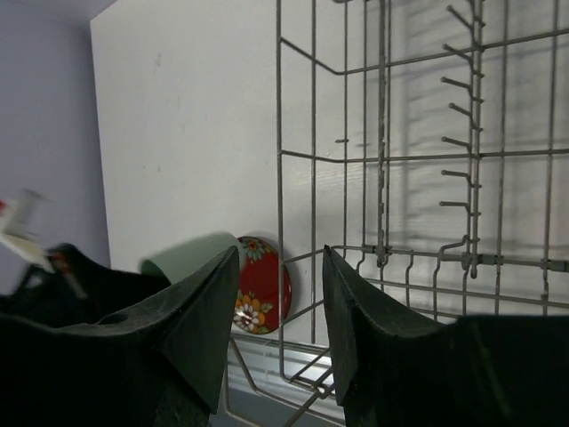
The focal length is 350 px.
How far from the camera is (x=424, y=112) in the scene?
0.417 meters

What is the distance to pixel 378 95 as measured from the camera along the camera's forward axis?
447mm

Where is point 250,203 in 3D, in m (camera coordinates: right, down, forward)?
(-0.069, -0.014, 0.581)

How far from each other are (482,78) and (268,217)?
0.342 metres

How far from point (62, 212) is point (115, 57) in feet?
1.225

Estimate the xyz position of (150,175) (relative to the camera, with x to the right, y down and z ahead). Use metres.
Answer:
(-0.296, -0.076, 0.731)

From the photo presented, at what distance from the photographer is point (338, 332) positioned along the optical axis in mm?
94

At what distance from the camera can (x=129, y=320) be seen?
0.237 feet

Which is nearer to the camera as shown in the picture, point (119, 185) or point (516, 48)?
point (516, 48)

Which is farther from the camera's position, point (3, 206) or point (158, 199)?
point (158, 199)

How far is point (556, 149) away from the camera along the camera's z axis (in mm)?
339

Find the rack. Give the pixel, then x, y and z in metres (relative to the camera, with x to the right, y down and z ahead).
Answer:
(382, 160), at (0.114, -0.064, 0.436)

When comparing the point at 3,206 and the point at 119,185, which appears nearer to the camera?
the point at 3,206

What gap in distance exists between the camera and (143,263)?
367 millimetres

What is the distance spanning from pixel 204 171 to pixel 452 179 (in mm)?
418

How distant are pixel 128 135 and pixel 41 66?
0.264 metres

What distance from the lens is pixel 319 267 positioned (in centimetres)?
51.3

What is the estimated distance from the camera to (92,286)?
1.076 feet
